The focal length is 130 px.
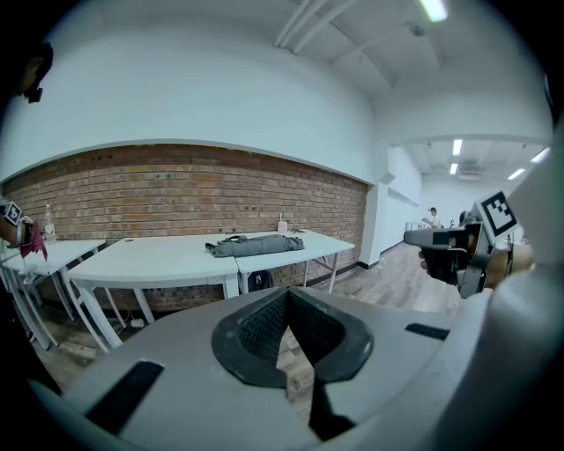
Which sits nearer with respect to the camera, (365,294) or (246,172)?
(246,172)

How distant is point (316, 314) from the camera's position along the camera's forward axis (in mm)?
74

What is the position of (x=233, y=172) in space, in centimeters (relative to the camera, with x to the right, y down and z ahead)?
(-40.6, -41.1, 97.4)

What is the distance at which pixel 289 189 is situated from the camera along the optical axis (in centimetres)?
124.7

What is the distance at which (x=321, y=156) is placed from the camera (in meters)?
1.214

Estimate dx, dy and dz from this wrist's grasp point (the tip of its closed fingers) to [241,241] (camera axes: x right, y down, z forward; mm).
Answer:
(-228, 36, 527)

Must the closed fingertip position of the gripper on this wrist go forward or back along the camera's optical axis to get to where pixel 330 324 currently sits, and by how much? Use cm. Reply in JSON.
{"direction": "back", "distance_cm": 4.6}

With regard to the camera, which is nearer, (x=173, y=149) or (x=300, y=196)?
(x=173, y=149)

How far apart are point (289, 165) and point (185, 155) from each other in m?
0.887

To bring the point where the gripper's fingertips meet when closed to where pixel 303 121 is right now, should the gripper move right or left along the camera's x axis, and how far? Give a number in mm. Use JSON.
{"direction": "right", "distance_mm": 164}

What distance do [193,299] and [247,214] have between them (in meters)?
0.901

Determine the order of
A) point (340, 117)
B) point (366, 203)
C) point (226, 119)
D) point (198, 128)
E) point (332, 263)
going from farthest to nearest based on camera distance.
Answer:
point (366, 203), point (332, 263), point (340, 117), point (226, 119), point (198, 128)

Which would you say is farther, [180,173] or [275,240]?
[180,173]

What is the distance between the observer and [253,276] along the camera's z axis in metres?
1.103

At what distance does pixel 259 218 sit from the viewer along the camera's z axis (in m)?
1.137

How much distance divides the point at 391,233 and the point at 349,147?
2.540 m

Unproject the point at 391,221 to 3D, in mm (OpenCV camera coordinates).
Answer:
(2493, -55, 2619)

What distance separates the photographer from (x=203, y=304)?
38.32 inches

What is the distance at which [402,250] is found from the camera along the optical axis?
115.18 inches

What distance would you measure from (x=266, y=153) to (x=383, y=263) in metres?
2.779

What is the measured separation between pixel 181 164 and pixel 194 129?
0.263m

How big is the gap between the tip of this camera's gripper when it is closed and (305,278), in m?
1.393

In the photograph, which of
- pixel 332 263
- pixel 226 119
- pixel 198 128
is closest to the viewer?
pixel 198 128

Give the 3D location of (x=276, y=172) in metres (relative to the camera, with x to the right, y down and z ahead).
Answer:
(-0.081, -0.470, 1.153)

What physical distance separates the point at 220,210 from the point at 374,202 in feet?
7.130

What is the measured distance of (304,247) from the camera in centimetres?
77.1

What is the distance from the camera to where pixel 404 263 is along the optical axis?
85.13 inches
